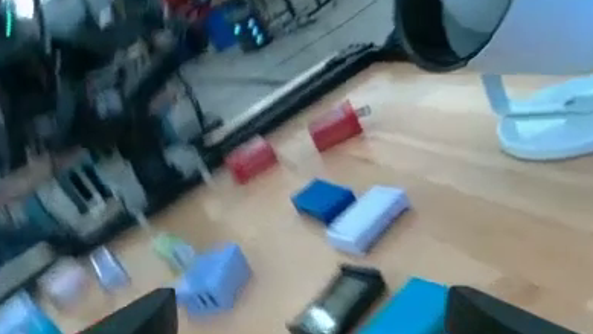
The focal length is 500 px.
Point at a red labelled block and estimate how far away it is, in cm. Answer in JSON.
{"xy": [250, 159], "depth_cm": 60.8}
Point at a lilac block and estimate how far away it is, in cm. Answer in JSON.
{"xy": [209, 285], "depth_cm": 39.4}
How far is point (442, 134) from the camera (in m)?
0.454
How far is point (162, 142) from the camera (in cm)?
68.8
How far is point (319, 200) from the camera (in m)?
0.438
